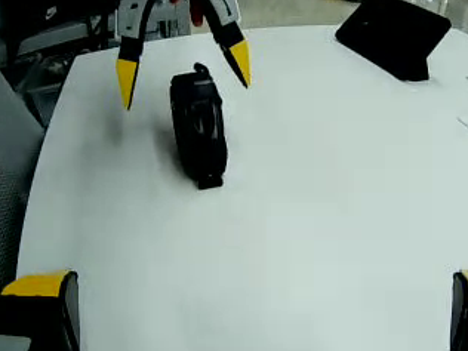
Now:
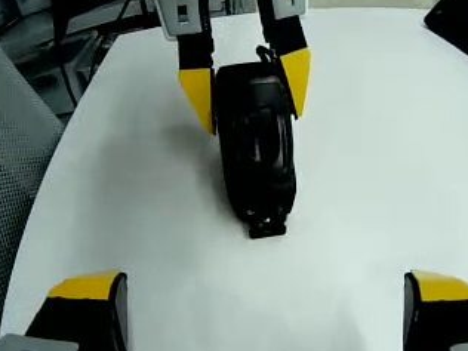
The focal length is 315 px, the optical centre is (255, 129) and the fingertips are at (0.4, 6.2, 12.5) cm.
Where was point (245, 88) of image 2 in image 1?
[191, 87]
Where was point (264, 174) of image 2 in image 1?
[206, 144]
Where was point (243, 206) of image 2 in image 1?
[195, 168]
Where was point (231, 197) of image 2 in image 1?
[187, 164]
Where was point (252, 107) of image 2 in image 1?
[196, 98]
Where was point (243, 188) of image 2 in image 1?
[195, 155]
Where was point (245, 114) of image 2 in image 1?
[191, 103]
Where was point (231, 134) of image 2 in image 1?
[183, 118]
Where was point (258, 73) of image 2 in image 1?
[198, 78]
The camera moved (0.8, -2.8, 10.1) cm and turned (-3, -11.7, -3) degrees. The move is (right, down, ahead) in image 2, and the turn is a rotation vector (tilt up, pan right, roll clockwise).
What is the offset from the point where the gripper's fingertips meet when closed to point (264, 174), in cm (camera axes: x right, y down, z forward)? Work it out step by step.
Same point in image 1: (206, 144)
Lens distortion: small
Corrected for the turn = (206, 144) rotated by (3, 11.7, 3) degrees = (270, 126)
Disparity in y = 126 - 174 = -48 px
Pixels from centre = 126 - 129 = -3 px
Depth = (focal length × move down - pixels from centre × move ahead) / disparity = (315 × (-2.8) - (-3) × 10.1) / (-48) = (-882 - (-30.3)) / (-48) = -851.7 / (-48) = 17.7 cm
Right of the camera = (x - centre x) × depth / focal length = (264 - 255) × 17.7 / 315 = 0.5 cm
Down from the camera = (y - centre y) × depth / focal length = (174 - 129) × 17.7 / 315 = 2.5 cm
From the fingertips = (right, down, depth) - fingertips = (0.5, 2.5, 17.7) - (0.4, 6.2, 12.5) = (0.1, -3.7, 5.2) cm
Between the fingers? no
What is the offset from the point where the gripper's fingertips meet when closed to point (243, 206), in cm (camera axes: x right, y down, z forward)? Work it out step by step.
Same point in image 1: (195, 168)
Lens distortion: small
Corrected for the turn = (195, 168) rotated by (3, 11.7, 3) degrees = (259, 149)
Disparity in y = 149 - 206 = -57 px
Pixels from centre = 149 - 129 = 20 px
Depth = (focal length × move down - pixels from centre × move ahead) / disparity = (315 × (-2.8) - 20 × 10.1) / (-57) = (-882 - 202) / (-57) = -1084 / (-57) = 19.0 cm
Right of the camera = (x - centre x) × depth / focal length = (243 - 255) × 19.0 / 315 = -0.7 cm
Down from the camera = (y - centre y) × depth / focal length = (206 - 129) × 19.0 / 315 = 4.6 cm
From the fingertips = (right, down, depth) - fingertips = (-0.7, 4.6, 19.0) - (0.4, 6.2, 12.5) = (-1.1, -1.6, 6.5) cm
Between the fingers? no
